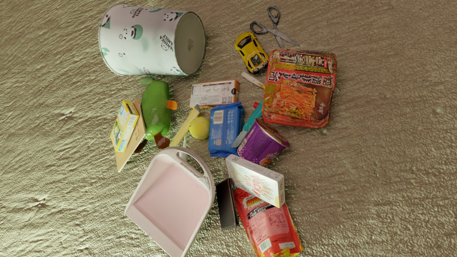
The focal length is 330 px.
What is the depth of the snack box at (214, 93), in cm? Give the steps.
Endpoints: (190, 96), (239, 91)
Real size ~ 14.6 cm
Size in the image = sqrt((239 - 190)**2 + (96 - 91)**2) = 49 px
Distance = focal length * real size / size in the image = 330 * 14.6 / 49 = 98.3 cm
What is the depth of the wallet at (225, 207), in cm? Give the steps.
Endpoints: (221, 181), (230, 228)
Real size ~ 12.4 cm
Size in the image = sqrt((230 - 221)**2 + (228 - 181)**2) = 48 px
Distance = focal length * real size / size in the image = 330 * 12.4 / 48 = 85.2 cm
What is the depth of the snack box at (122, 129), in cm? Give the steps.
Endpoints: (133, 103), (115, 151)
Real size ~ 15.8 cm
Size in the image = sqrt((133 - 115)**2 + (151 - 103)**2) = 51 px
Distance = focal length * real size / size in the image = 330 * 15.8 / 51 = 102.2 cm
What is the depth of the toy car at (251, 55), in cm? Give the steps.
Endpoints: (239, 35), (262, 70)
Real size ~ 12.3 cm
Size in the image = sqrt((262 - 239)**2 + (70 - 35)**2) = 42 px
Distance = focal length * real size / size in the image = 330 * 12.3 / 42 = 96.6 cm
